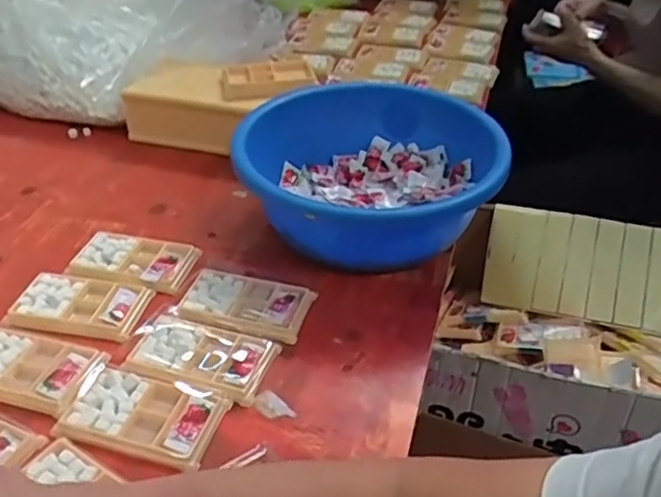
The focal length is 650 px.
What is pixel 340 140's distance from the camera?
90.4 centimetres

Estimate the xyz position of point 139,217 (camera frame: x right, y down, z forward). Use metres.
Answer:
(-0.246, -0.039, 0.839)

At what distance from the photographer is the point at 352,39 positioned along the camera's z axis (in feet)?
4.228

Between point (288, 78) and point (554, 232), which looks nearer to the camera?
point (288, 78)

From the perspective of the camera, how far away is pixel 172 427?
56.8 cm

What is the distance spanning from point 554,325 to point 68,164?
76.6 centimetres

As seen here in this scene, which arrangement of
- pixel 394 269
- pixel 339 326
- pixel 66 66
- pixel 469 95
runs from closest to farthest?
1. pixel 339 326
2. pixel 394 269
3. pixel 66 66
4. pixel 469 95

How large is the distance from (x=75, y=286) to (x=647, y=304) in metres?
0.905

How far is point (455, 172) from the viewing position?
0.847 meters

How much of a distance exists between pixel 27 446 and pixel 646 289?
37.55 inches

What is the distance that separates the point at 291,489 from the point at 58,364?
361 mm

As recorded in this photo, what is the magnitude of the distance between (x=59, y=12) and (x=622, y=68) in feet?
3.188

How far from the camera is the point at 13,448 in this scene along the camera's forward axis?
55.9cm

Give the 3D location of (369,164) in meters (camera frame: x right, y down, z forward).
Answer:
(0.054, -0.117, 0.906)

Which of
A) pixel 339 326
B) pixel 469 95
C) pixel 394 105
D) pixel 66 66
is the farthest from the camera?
pixel 469 95

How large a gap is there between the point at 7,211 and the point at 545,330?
0.794 metres

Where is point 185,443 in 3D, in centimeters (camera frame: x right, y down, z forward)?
(-12.4, 16.6, 55.6)

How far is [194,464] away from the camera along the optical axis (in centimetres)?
54.5

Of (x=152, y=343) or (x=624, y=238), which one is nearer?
(x=152, y=343)

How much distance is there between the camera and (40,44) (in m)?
1.023

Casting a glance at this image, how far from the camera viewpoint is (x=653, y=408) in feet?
2.512

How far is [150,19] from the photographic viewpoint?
1.224m

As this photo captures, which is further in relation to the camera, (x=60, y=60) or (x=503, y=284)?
(x=503, y=284)
